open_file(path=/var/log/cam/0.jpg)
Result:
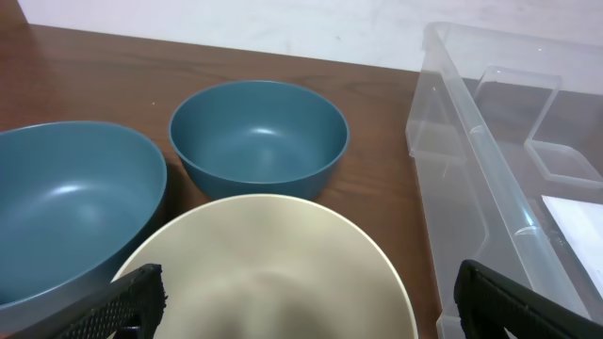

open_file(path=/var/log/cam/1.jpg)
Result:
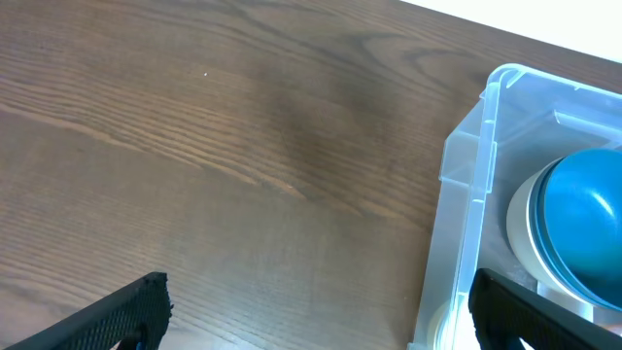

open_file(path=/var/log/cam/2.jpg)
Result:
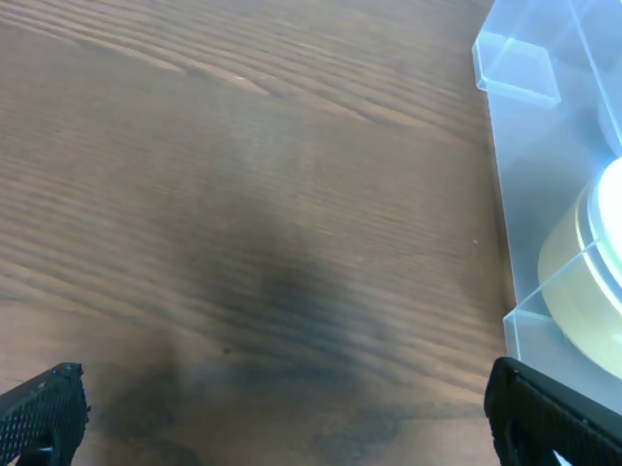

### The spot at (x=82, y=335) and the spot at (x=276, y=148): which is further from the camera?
the spot at (x=276, y=148)

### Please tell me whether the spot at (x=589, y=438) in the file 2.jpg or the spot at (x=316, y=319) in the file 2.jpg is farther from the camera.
the spot at (x=316, y=319) in the file 2.jpg

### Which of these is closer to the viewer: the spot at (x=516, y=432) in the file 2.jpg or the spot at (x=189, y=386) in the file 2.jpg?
the spot at (x=516, y=432) in the file 2.jpg

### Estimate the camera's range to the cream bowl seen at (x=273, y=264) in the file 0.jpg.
9 inches

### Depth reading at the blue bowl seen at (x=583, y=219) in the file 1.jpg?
15 inches

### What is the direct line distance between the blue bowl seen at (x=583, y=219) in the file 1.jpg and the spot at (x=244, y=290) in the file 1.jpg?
16 inches

